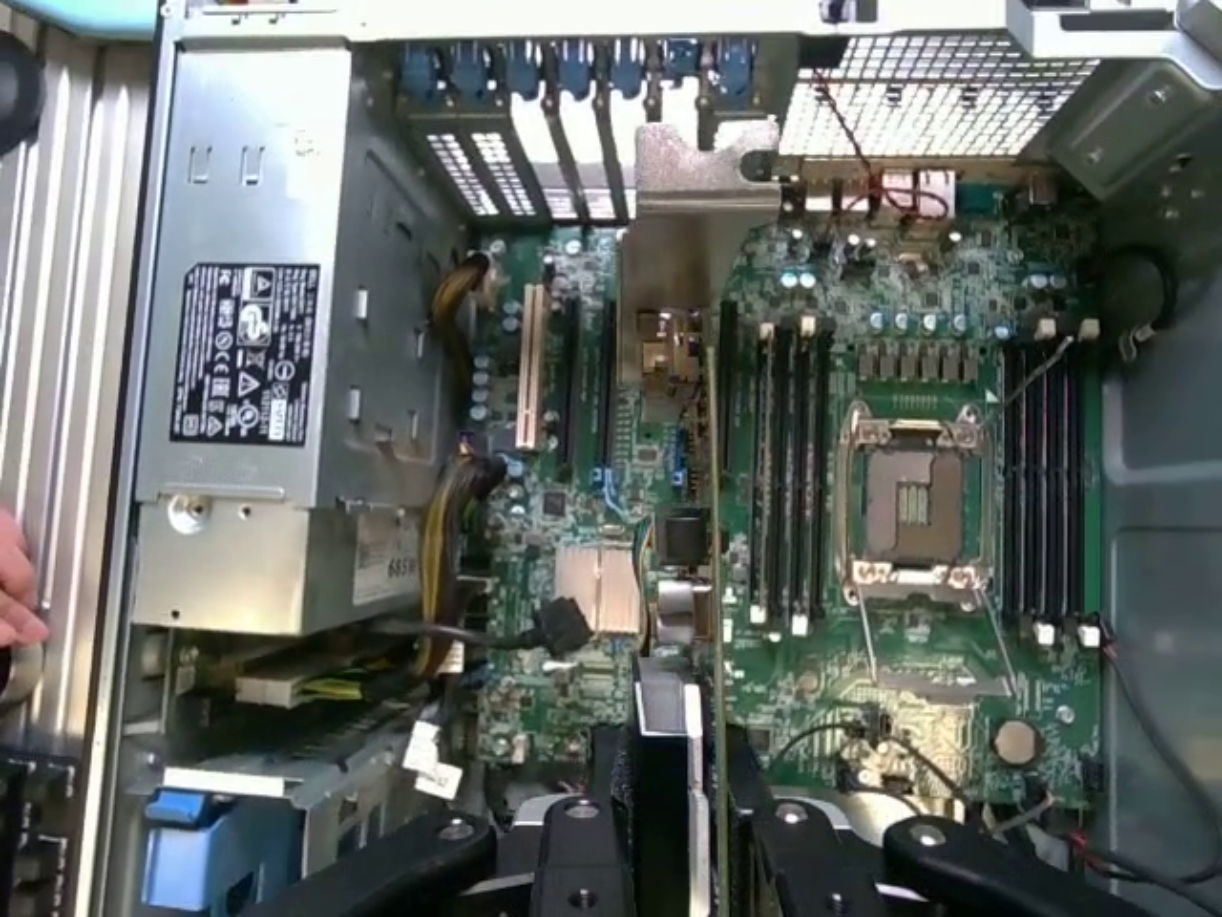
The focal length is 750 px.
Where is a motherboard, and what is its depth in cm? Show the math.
Location: (902, 434)
Edge pixels: (783, 226), (783, 784)
Size in pixels = 784 - 226 = 558 px
Real size ≈ 28.6 cm
Distance = focal length × real size / size in pixels = 750 × 28.6 / 558 = 38.4 cm
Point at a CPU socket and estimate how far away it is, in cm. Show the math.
Location: (909, 476)
Edge pixels: (911, 595), (915, 419)
Size in pixels = √((915 - 911)² + (595 - 419)²) = 176 px
Real size ≈ 8.8 cm
Distance = focal length × real size / size in pixels = 750 × 8.8 / 176 = 37.5 cm
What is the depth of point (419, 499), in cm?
35.5
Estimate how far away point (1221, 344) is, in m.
0.293
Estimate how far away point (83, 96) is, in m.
0.451
